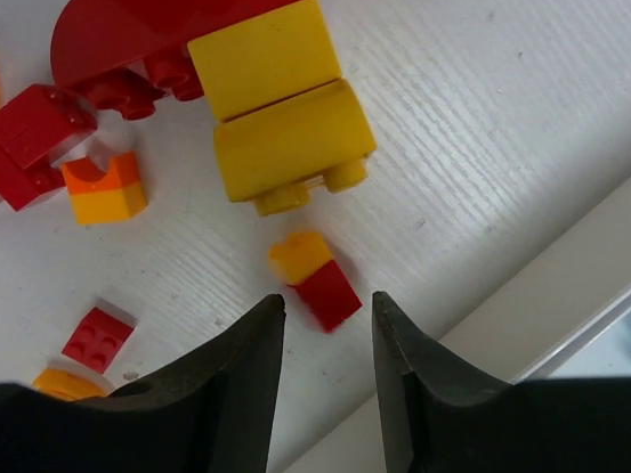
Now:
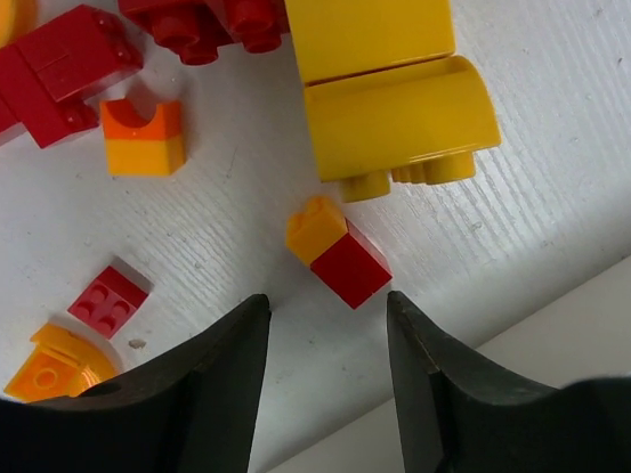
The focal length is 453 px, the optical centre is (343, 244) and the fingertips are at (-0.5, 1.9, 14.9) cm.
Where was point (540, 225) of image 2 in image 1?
[480, 212]
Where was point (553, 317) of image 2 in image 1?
[507, 295]
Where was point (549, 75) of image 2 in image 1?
[459, 77]
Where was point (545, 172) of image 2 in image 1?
[475, 164]
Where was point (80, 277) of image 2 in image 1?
[69, 321]
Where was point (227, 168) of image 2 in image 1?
[185, 204]
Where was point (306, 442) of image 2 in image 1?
[304, 447]
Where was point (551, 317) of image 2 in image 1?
[506, 296]
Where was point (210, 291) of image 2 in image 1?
[189, 317]
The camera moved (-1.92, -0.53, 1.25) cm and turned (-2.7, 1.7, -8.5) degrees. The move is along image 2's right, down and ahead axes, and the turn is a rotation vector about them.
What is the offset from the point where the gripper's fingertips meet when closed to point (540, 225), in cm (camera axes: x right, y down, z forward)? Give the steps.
Match in image 1: (480, 212)
Lens distortion: small
Corrected for the turn = (480, 212) rotated by (2.7, -1.7, 8.5) degrees = (471, 210)
Shift in x = 471 - 540 = -69 px
Pixels from centre = 471 - 343 = 128 px
Depth = (focal length · move right - pixels from centre · move ahead) / shift = (453 · (-1.92) - 128 · 1.25) / (-69) = (-869.76 - 160) / (-69) = -1029.76 / (-69) = 14.9 cm
Right of the camera = (x - centre x) · depth / focal length = (540 - 343) · 14.9 / 453 = 6.5 cm
Down from the camera = (y - centre y) · depth / focal length = (225 - 244) · 14.9 / 453 = -0.6 cm
From the fingertips = (right, down, depth) - fingertips = (6.5, -0.6, 14.9) - (-0.5, 1.9, 14.9) = (7.0, -2.5, 0.0) cm
If I closed now, would that point be between the fingertips? no
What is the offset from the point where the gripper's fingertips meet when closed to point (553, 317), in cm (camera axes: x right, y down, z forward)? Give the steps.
Match in image 1: (507, 295)
Lens distortion: small
Corrected for the turn = (507, 295) rotated by (2.7, -1.7, 8.5) degrees = (484, 295)
Shift in x = 484 - 553 = -69 px
Pixels from centre = 484 - 343 = 141 px
Depth = (focal length · move right - pixels from centre · move ahead) / shift = (453 · (-1.92) - 141 · 1.25) / (-69) = (-869.76 - 176.25) / (-69) = -1046.01 / (-69) = 15.2 cm
Right of the camera = (x - centre x) · depth / focal length = (553 - 343) · 15.2 / 453 = 7.0 cm
Down from the camera = (y - centre y) · depth / focal length = (317 - 244) · 15.2 / 453 = 2.4 cm
From the fingertips = (right, down, depth) - fingertips = (7.0, 2.4, 15.2) - (-0.5, 1.9, 14.9) = (7.5, 0.5, 0.3) cm
If I closed now, would that point be between the fingertips? no
